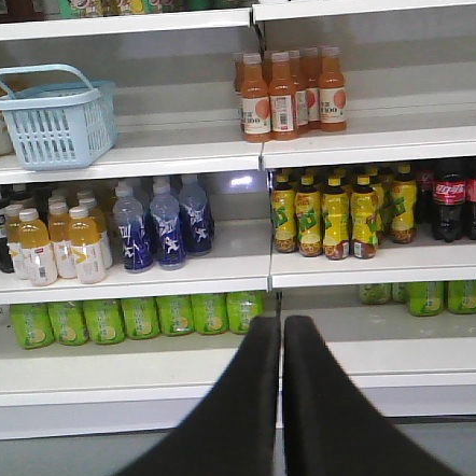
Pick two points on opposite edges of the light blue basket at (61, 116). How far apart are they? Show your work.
Actual size ≈ 22.0 cm
Edges: (4, 119), (114, 114)
Apparent size = sqrt((114 - 4)^2 + (119 - 114)^2) = 110 px
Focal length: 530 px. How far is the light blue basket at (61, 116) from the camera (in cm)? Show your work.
Distance from the camera = focal length * actual size / apparent size = 530 * 22.0 / 110 = 106.0 cm
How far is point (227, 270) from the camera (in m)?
1.211
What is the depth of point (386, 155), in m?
1.050
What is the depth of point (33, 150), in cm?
105.1
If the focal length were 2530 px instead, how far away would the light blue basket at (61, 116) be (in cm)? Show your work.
Distance from the camera = focal length * actual size / apparent size = 2530 * 22.0 / 110 = 506.0 cm
